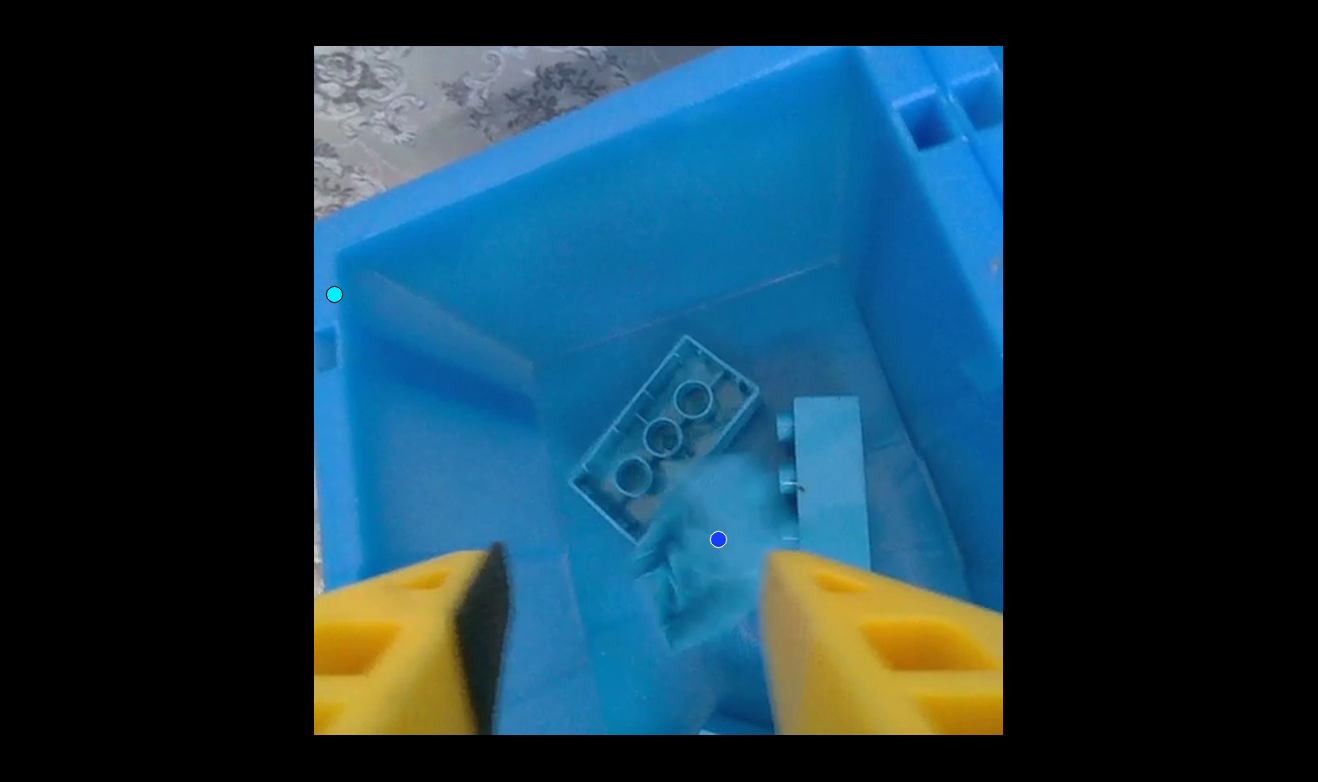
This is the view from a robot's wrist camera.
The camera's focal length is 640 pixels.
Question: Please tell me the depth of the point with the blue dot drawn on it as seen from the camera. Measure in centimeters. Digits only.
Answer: 19.0

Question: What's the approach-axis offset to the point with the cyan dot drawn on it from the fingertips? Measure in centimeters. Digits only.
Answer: 7.7

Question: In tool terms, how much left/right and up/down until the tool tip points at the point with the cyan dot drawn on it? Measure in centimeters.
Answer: left: 7.3, then up: 1.5

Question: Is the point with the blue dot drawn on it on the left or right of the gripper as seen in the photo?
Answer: right

